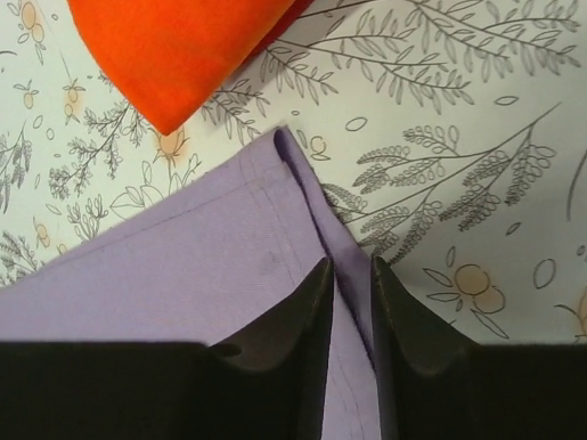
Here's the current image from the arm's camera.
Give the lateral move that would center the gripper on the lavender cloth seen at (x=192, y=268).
Left 7.1 centimeters.
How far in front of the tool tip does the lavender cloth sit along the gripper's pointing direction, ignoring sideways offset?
Around 2.6 centimeters.
